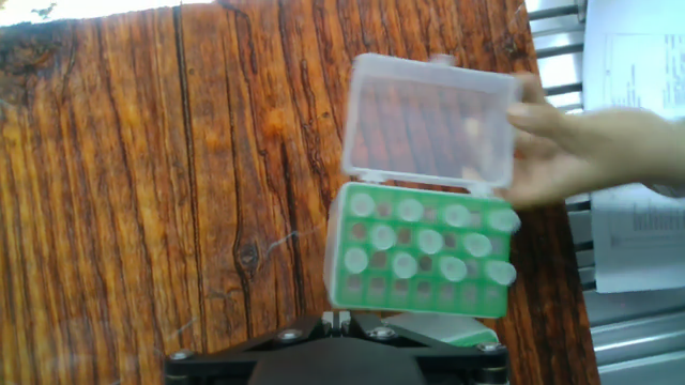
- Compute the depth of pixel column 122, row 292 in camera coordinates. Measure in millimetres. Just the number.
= 475
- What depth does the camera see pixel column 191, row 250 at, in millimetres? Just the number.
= 477
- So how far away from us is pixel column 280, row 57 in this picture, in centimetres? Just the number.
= 48.5
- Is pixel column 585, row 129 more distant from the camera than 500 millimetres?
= No
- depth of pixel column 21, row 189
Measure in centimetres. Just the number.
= 47.6
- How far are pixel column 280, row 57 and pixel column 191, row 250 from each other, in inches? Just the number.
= 8.3
